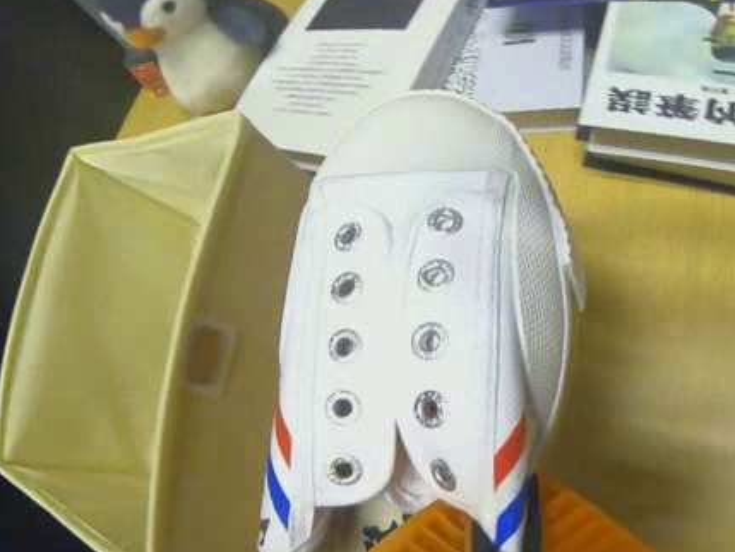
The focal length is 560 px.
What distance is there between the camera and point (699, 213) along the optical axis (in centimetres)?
31.3

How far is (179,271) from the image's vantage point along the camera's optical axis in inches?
20.00

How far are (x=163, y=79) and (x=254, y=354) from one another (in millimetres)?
416

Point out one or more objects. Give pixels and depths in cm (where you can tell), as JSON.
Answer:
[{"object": "cream fabric storage box", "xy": [115, 360], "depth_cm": 44.4}, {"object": "penguin plush", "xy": [184, 26], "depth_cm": 43.7}, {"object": "white lace-less sneaker", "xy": [424, 309]}]

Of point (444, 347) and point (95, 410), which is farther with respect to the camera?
point (95, 410)

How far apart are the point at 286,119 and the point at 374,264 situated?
0.317 meters

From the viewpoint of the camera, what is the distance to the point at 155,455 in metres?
0.234

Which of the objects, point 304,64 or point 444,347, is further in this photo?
point 304,64

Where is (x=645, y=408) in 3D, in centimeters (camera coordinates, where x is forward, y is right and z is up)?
(29.5, 16.0, -9.3)

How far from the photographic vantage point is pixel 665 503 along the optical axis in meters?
0.270

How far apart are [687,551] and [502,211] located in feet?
0.913

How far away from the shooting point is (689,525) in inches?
10.15

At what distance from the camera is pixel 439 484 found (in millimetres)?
122

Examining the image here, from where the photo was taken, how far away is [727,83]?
0.258 m

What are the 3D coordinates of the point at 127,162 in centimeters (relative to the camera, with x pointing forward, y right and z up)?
(37.1, -17.6, 8.9)

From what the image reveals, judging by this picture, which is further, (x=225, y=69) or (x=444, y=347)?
(x=225, y=69)

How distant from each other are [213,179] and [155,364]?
8.64 inches

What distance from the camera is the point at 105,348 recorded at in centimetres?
43.3
